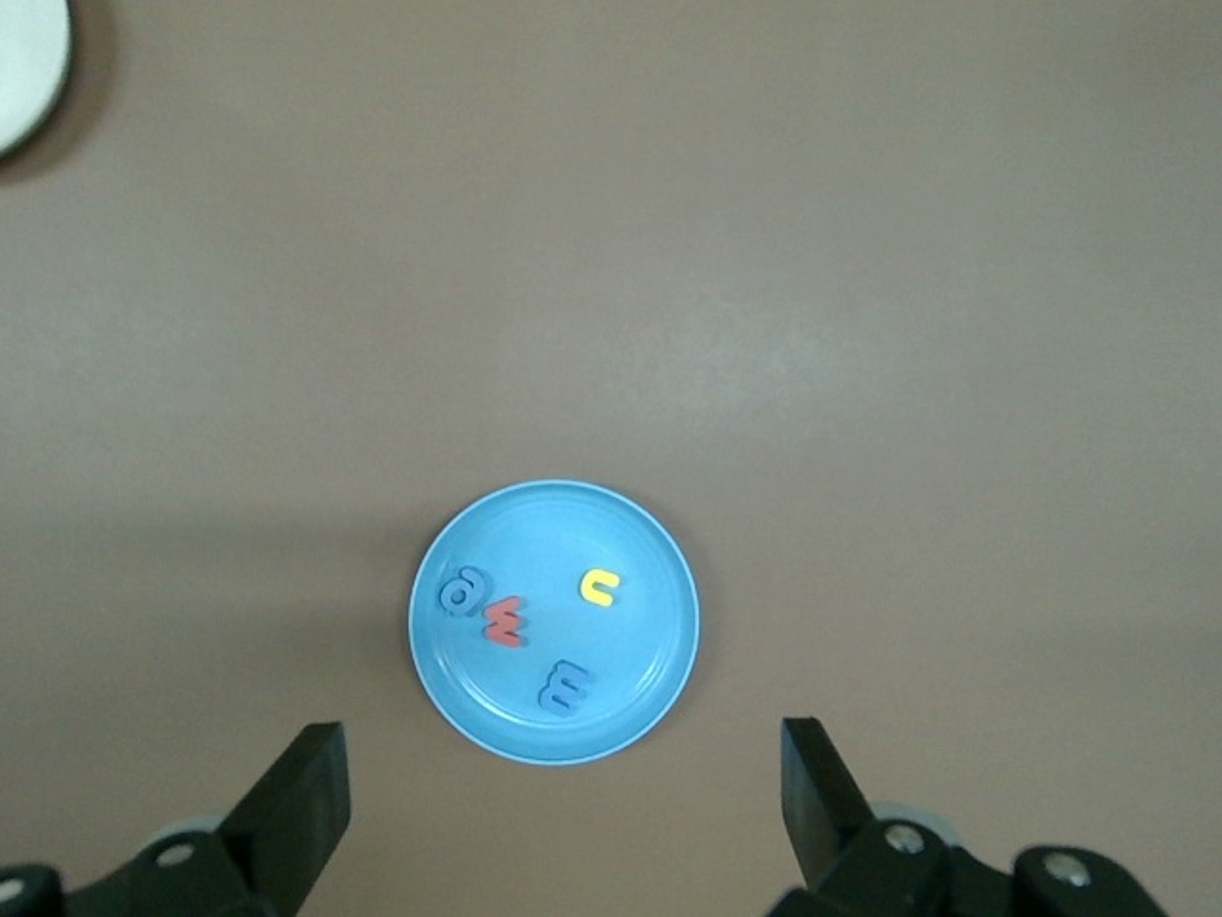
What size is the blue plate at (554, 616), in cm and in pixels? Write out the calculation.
True size ≈ 19.7 cm
Edge pixels: (409, 623), (697, 623)
Size in pixels = 697 - 409 = 288 px
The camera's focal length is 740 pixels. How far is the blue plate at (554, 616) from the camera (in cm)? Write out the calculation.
Depth = focal length · true size / size in pixels = 740 · 19.7 / 288 = 50.6 cm
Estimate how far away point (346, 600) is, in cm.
52.2
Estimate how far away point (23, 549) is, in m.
0.513
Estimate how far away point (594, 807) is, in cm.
53.4
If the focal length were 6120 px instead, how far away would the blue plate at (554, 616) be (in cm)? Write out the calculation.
Depth = focal length · true size / size in pixels = 6120 · 19.7 / 288 = 418.6 cm
